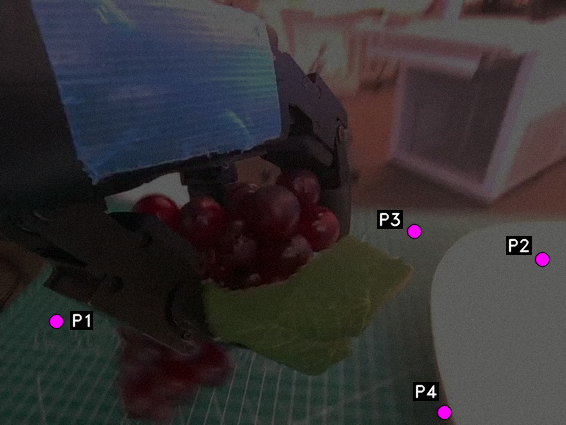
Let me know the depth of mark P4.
19.5cm
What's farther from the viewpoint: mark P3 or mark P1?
Mark P3
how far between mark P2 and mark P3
10.5cm
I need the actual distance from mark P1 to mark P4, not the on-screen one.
27.3cm
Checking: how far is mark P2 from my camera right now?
26.3cm
